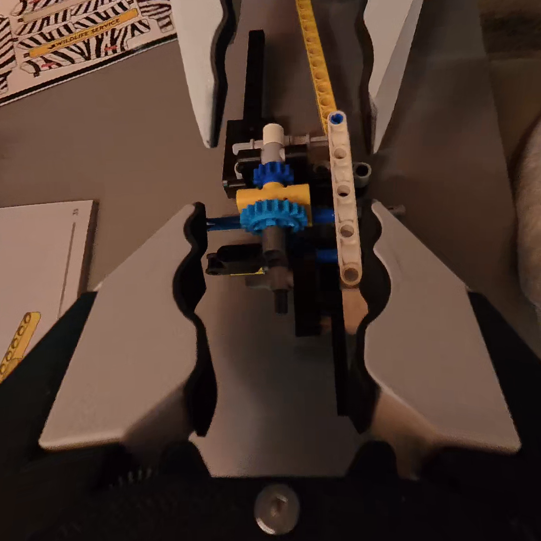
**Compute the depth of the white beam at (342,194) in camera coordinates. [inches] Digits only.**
5.5

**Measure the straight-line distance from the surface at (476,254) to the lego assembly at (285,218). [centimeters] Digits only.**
9.7

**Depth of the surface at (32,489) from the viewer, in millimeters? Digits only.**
59

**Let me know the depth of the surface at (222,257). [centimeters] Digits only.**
15.2

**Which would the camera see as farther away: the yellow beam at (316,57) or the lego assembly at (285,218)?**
yellow beam

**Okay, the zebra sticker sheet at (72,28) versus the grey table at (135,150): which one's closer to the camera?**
grey table

